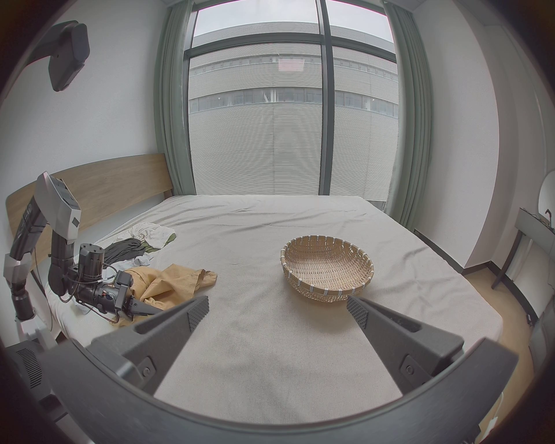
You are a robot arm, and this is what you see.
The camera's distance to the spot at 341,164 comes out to 129.0 centimeters.
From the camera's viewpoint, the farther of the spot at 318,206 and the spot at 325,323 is the spot at 318,206.
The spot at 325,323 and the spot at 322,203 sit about 95.2 centimeters from each other.
